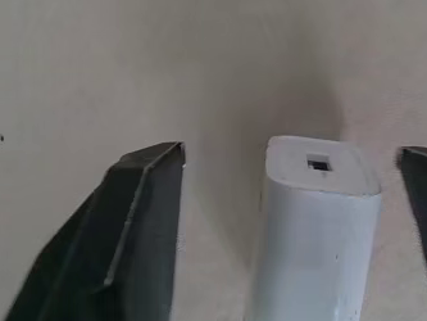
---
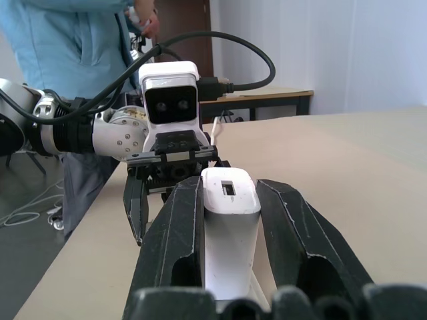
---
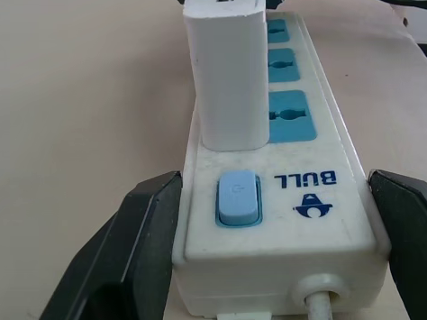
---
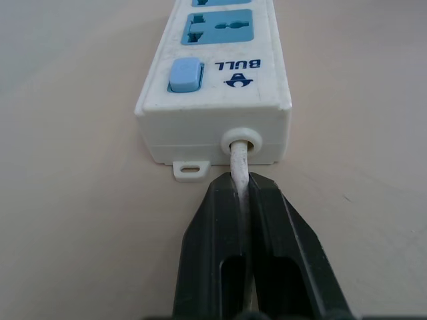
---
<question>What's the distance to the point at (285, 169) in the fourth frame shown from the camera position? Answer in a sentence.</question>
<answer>Its depth is about 11.2 cm.</answer>
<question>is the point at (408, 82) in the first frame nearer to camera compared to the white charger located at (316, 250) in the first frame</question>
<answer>no</answer>
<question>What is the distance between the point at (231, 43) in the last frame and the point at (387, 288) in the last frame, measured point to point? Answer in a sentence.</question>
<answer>They're about 11.1 cm apart.</answer>
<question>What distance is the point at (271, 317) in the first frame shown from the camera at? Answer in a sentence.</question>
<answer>I'd say 10.7 cm.</answer>
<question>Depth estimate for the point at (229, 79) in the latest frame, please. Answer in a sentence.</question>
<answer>That's 10.2 cm.</answer>
